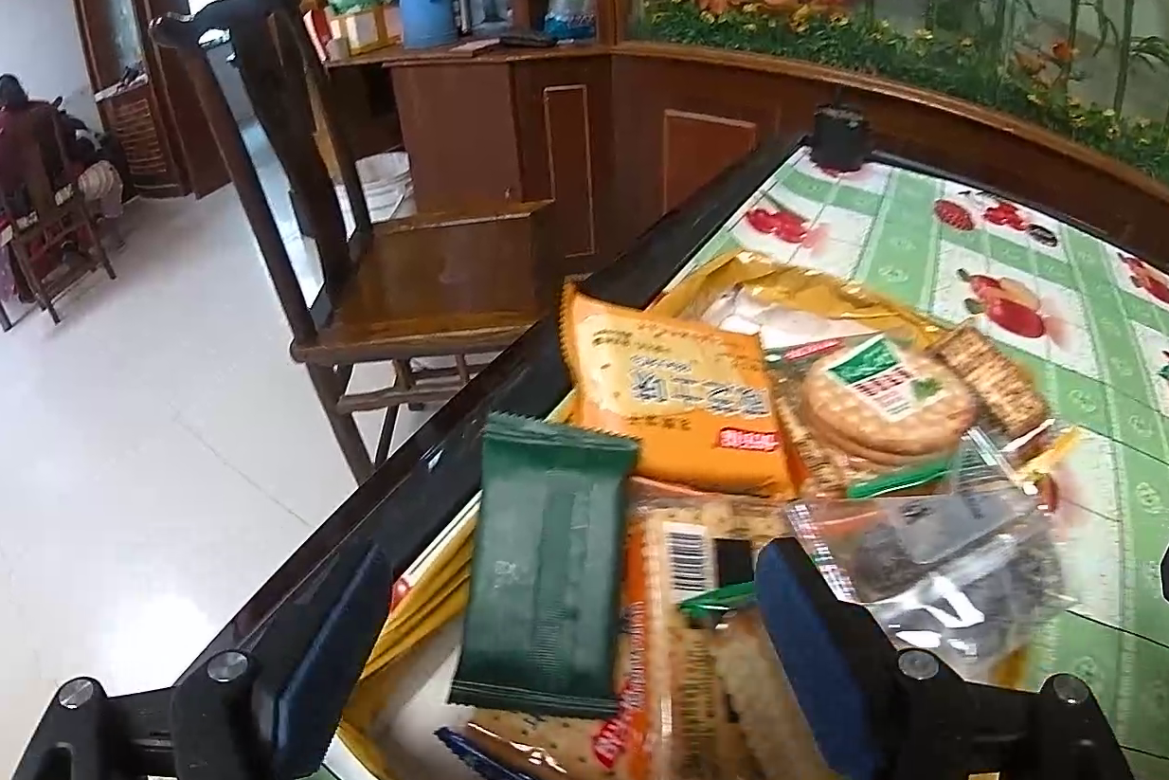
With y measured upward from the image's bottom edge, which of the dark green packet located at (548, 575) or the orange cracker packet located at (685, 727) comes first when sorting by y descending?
The dark green packet
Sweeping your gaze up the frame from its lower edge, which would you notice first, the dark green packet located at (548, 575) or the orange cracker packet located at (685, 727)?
The orange cracker packet
